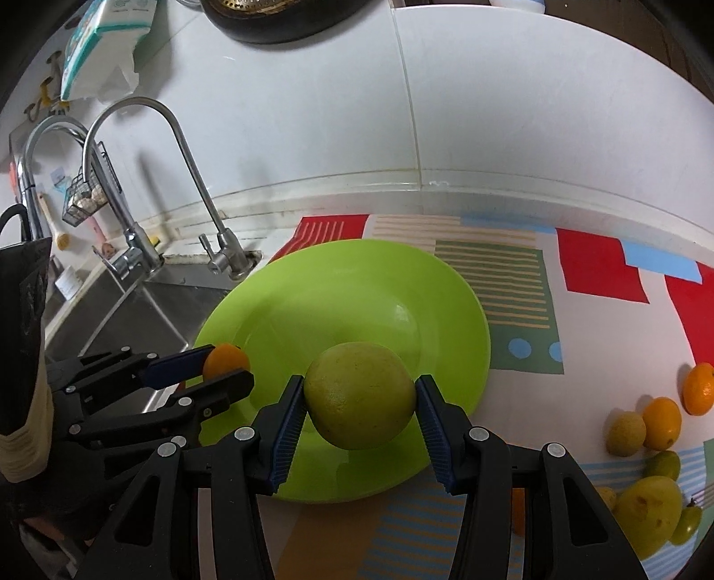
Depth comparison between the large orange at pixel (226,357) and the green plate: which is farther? green plate
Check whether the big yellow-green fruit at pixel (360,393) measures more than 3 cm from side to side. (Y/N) Y
